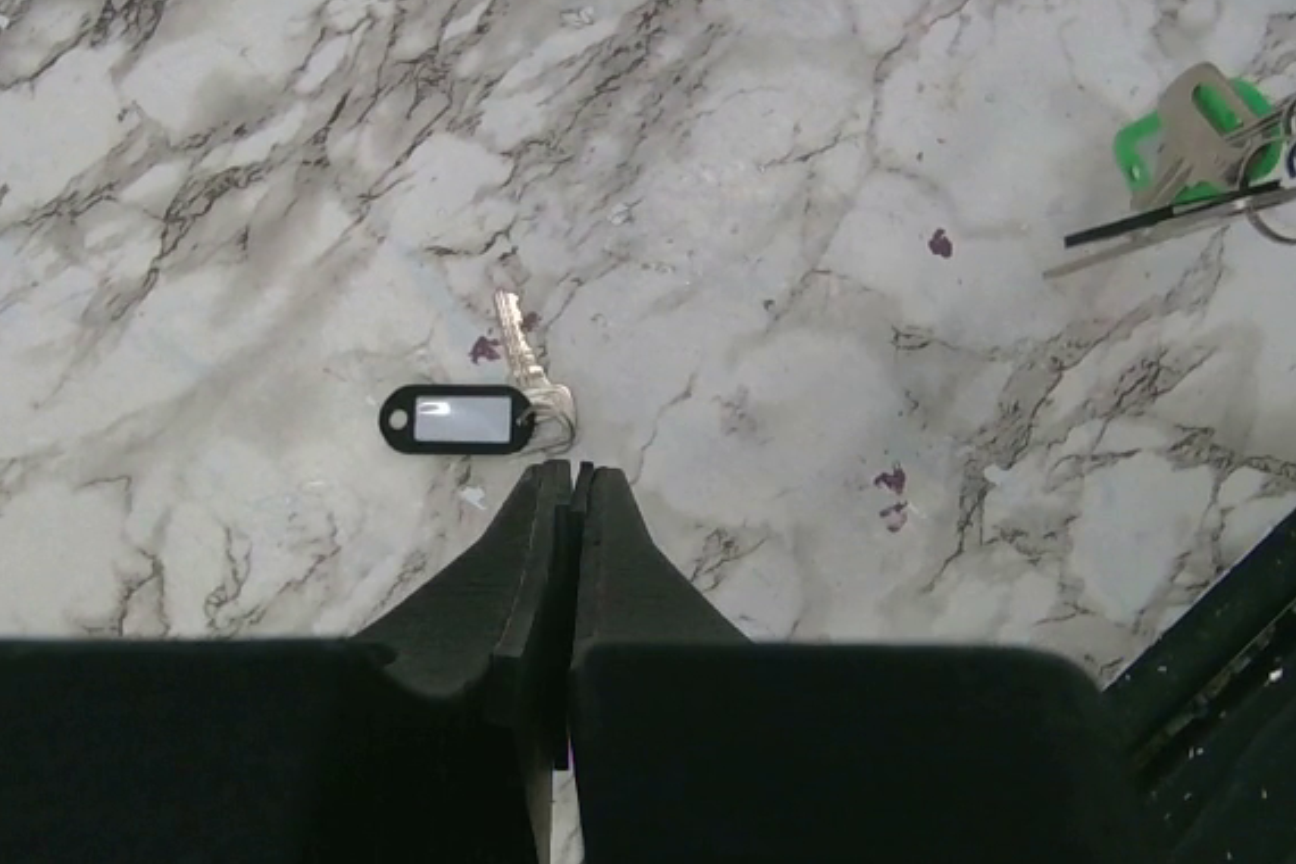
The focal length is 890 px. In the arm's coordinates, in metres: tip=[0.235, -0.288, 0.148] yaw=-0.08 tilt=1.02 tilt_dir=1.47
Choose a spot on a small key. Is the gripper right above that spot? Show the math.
Small key: at (553, 403)
Spot straight below the gripper: (586, 496)
Offset right in the image ≈ -0.010 m
Offset up in the image ≈ 0.029 m
Image right, in the arm's axes = (cos(yaw), sin(yaw)) = (cos(-0.08), sin(-0.08)) = (0.997, -0.080)
Image up, in the arm's axes = (-sin(yaw), cos(yaw)) = (0.080, 0.997)
Move = offset right × image right + offset up × image up = -0.010 × (0.997, -0.080) + 0.029 × (0.080, 0.997) = (-0.008, 0.030) m
Goal = tip + move = (0.235, -0.288) + (-0.008, 0.030) = (0.227, -0.258) m
Length of the move = √((-0.008)² + 0.030²) = 0.031 m
Lined up (within 0.02 m)? 0.031 ≥ 0.02, so no
